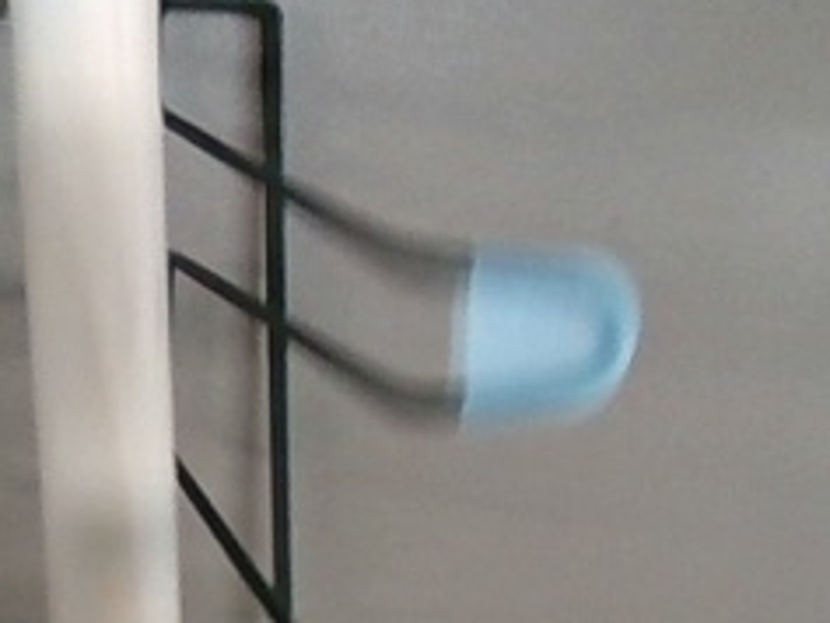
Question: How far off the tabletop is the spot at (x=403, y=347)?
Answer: approximately 0.0 cm

